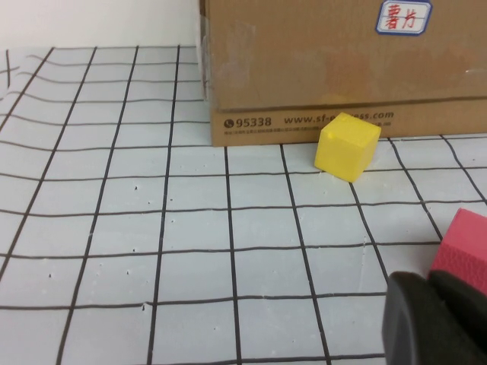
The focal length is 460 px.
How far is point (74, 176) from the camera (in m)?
0.372
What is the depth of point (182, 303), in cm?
28.2
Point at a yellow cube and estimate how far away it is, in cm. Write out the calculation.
Pixel: (348, 147)
Edge pixels: (334, 175), (357, 117)
Size in the image = sqrt((357 - 334)^2 + (175 - 117)^2) = 62 px
Actual size: about 5.0 cm
Distance from the camera = focal length * actual size / size in the image = 460 * 5.0 / 62 = 37.1 cm
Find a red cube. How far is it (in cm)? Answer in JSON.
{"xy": [464, 246], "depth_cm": 27.1}
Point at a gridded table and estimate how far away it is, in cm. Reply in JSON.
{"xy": [191, 229], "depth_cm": 32.8}
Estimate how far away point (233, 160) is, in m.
0.391
